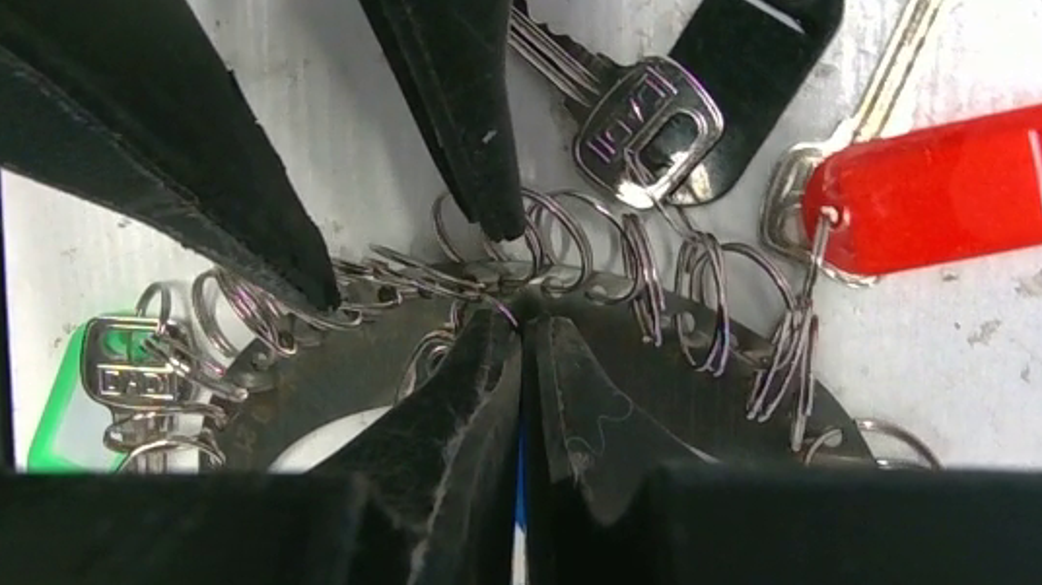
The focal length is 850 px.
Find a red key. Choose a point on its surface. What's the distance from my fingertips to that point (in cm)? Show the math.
Where the fingertips would meet: at (519, 331), depth: about 14.9 cm
Red key: at (986, 185), depth: about 13.3 cm
Ahead = object depth - fingertip depth = 13.3 - 14.9 = -1.6 cm
Right of the fingertips: about 7.4 cm
Down from the fingertips: about -2.5 cm
Straight-line distance = sqrt(ahead^2 + right^2 + down^2) = sqrt((-1.6)^2 + 7.4^2 + (-2.5)^2) = 8.0 cm
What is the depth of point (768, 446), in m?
0.15
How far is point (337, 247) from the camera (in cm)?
16.8
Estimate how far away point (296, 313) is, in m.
0.17
